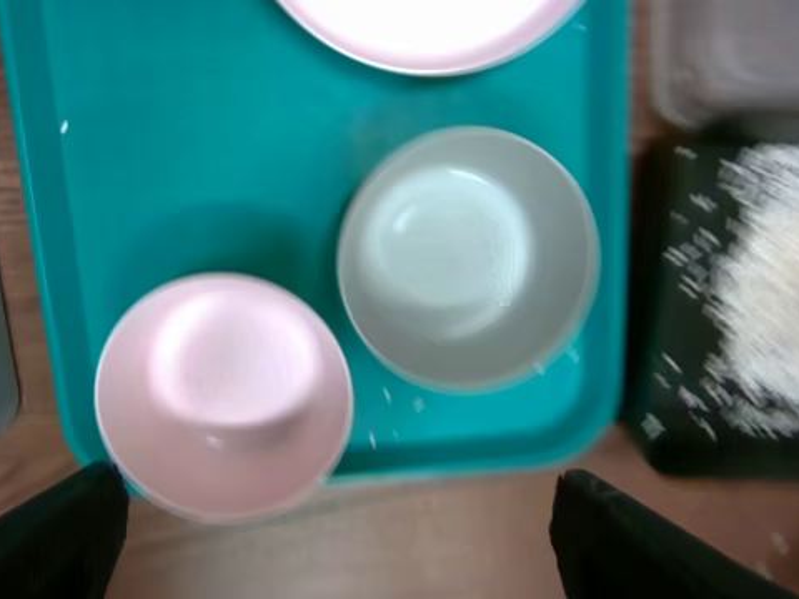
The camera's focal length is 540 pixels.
The depth at the bowl seen at <466, 263> is 28.6 cm.
The bowl seen at <466, 263> is approximately 12.3 cm in width.
